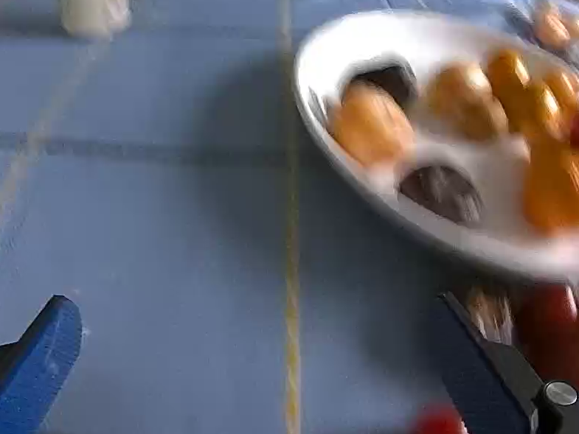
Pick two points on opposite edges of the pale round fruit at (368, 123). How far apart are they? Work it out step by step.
Actual size ~ 4.2 cm
Edge pixels: (343, 95), (398, 158)
Apparent size = sqrt((398 - 343)**2 + (158 - 95)**2) = 84 px
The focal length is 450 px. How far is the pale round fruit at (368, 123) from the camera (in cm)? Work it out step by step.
Depth = focal length * actual size / apparent size = 450 * 4.2 / 84 = 22.5 cm
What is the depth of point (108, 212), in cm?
22.5
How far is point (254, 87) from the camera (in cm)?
31.5
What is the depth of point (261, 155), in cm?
26.1
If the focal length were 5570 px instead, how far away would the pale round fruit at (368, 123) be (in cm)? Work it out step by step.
Depth = focal length * actual size / apparent size = 5570 * 4.2 / 84 = 278.5 cm
